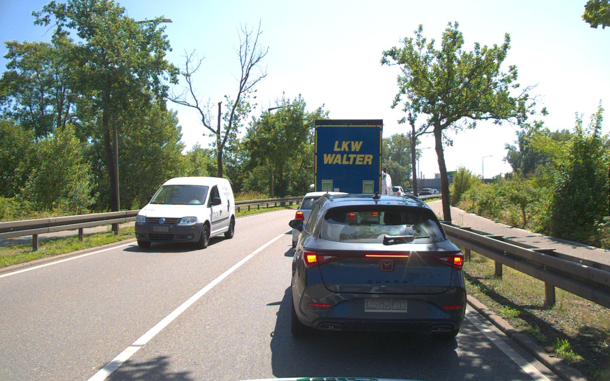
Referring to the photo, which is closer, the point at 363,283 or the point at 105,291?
the point at 363,283

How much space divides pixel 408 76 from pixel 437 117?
1744mm

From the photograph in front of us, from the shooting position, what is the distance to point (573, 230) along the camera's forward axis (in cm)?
1368

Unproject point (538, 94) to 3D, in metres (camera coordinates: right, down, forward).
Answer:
(6.73, -2.62, 15.14)

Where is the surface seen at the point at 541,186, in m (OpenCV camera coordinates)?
(8.84, -0.04, 19.62)

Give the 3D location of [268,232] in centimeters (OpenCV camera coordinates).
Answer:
(-145, 151, 1810)

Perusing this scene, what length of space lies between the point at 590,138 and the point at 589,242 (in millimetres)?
2673

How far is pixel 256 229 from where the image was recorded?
19199 millimetres

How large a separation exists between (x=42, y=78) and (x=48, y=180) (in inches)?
811

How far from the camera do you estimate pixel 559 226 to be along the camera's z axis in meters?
14.2

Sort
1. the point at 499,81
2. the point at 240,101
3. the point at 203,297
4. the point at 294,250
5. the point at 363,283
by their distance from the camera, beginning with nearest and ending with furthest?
the point at 363,283, the point at 203,297, the point at 294,250, the point at 499,81, the point at 240,101

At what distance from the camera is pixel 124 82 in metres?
17.5

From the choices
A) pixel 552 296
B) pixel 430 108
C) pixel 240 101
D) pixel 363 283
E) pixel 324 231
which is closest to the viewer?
pixel 363 283

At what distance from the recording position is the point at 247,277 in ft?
29.3

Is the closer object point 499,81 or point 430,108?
point 430,108

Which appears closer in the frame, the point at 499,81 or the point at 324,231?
the point at 324,231

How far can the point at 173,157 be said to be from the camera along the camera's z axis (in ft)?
98.2

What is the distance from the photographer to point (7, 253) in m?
11.5

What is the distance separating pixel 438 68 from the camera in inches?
611

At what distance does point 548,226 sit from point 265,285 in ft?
36.0

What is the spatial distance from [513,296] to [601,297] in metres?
2.20

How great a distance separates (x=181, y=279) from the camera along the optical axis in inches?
339

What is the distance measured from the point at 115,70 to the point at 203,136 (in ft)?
35.3
